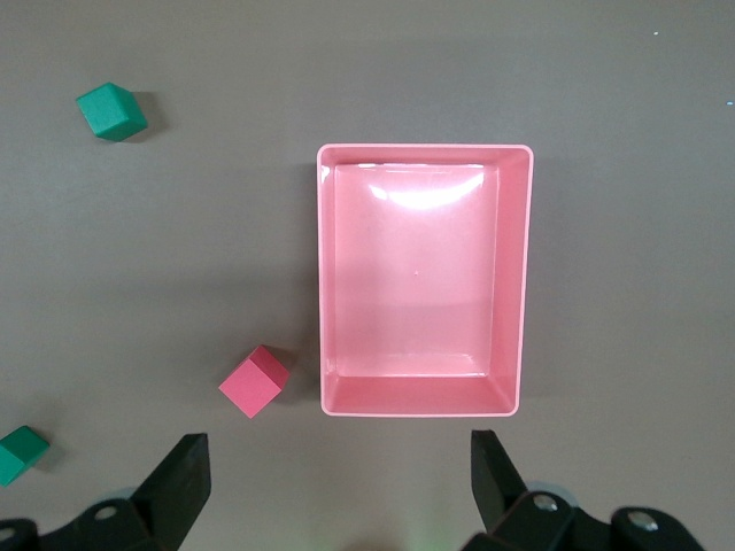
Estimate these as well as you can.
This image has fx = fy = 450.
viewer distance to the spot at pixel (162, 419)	65.1 cm
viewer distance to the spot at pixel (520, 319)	51.9 cm
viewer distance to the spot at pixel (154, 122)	58.0 cm
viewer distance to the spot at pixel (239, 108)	57.5 cm
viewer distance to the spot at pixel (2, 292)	62.1 cm
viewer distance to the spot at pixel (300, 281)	61.3 cm
